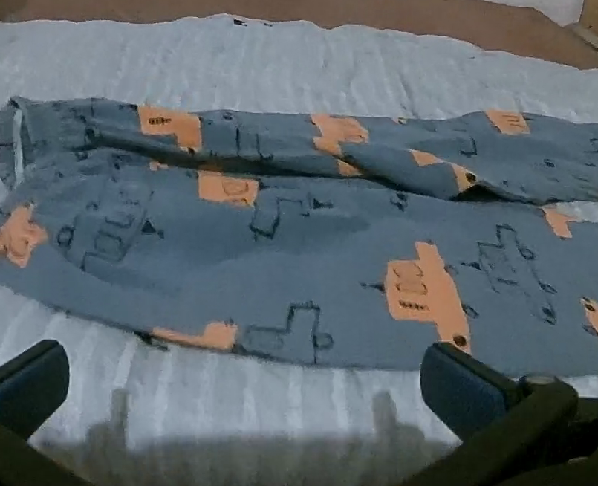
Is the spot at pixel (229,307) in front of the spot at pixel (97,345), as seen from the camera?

no

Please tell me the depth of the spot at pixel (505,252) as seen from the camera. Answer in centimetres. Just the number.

34.4

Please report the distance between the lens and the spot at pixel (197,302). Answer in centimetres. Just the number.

26.6

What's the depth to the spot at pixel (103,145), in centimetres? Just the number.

36.2

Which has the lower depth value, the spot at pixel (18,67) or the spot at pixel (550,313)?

spot at pixel (550,313)

